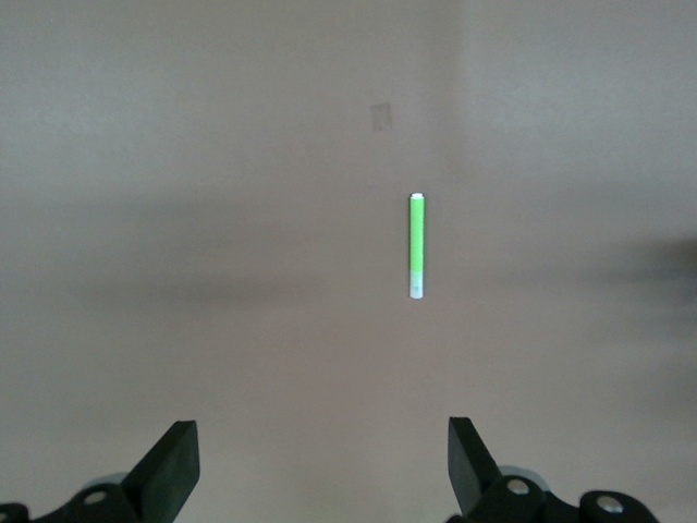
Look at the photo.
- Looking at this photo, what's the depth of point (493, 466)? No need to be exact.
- Approx. 12cm
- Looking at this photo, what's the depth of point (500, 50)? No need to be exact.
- Approx. 47cm
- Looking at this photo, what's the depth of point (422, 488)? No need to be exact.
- Approx. 63cm
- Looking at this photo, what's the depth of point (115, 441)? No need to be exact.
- Approx. 60cm
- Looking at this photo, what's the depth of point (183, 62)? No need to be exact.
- Approx. 47cm
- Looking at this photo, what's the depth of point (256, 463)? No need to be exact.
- Approx. 62cm
